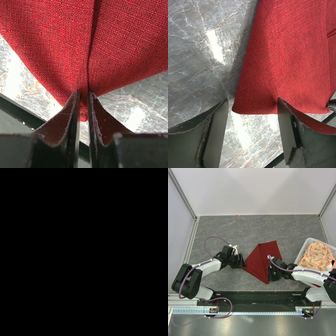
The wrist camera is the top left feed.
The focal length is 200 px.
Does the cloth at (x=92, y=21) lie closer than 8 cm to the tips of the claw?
Yes
